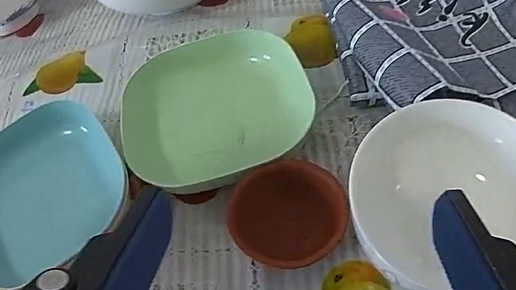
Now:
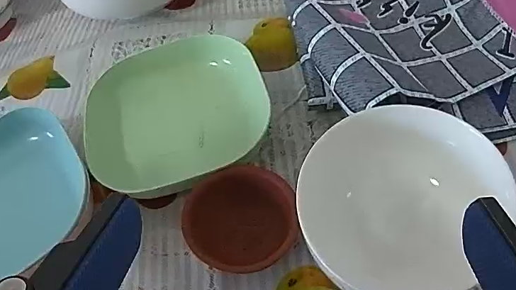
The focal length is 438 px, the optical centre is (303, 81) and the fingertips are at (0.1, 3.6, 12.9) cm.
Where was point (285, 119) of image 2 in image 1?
[327, 115]
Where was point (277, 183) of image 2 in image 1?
[324, 177]
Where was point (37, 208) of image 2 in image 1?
[70, 201]
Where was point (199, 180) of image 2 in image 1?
[242, 175]
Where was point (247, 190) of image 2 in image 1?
[293, 184]
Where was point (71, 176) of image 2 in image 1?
[108, 169]
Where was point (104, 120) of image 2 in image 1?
[140, 114]
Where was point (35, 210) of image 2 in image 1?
[67, 204]
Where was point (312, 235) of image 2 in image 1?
[365, 229]
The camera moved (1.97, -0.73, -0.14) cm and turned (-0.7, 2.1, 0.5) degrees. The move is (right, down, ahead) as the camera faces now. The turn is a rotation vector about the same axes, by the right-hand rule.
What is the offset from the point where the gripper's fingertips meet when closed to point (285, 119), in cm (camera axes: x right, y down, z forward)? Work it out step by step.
In image 1: (327, 115)
Lens distortion: small
Without the rotation = (327, 115) rotated by (0.7, -2.1, -0.5) degrees = (311, 109)
Disparity in x = 311 − 285 = 26 px
Pixels from centre = 311 − 303 = 8 px
Depth = (focal length × move right − pixels from centre × move ahead) ÷ disparity = (438 × 1.97 − 8 × (-0.14)) ÷ 26 = (862.86 − (-1.12)) ÷ 26 = 863.98 ÷ 26 = 33.2 cm
Right of the camera = (x − centre x) × depth ÷ focal length = (285 − 303) × 33.2 ÷ 438 = -1.4 cm
Down from the camera = (y − centre y) × depth ÷ focal length = (119 − 81) × 33.2 ÷ 438 = 2.9 cm
From the fingertips = (right, down, depth) − fingertips = (-1.4, 2.9, 33.2) − (0.1, 3.6, 12.9) = (-1.5, -0.7, 20.3) cm
Between the fingers? no
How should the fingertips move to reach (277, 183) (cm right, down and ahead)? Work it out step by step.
In image 1: (324, 177)
Lens distortion: small
Without the rotation = (324, 177) rotated by (0.7, -2.1, -0.5) degrees = (309, 171)
Disparity in x = 309 − 277 = 32 px
Pixels from centre = 309 − 303 = 6 px
Depth = (focal length × move right − pixels from centre × move ahead) ÷ disparity = (438 × 1.97 − 6 × (-0.14)) ÷ 32 = (862.86 − (-0.84)) ÷ 32 = 863.7 ÷ 32 = 27.0 cm
Right of the camera = (x − centre x) × depth ÷ focal length = (277 − 303) × 27.0 ÷ 438 = -1.6 cm
Down from the camera = (y − centre y) × depth ÷ focal length = (183 − 81) × 27.0 ÷ 438 = 6.3 cm
From the fingertips = (right, down, depth) − fingertips = (-1.6, 6.3, 27.0) − (0.1, 3.6, 12.9) = (-1.7, 2.7, 14.1) cm
Between the fingers? no
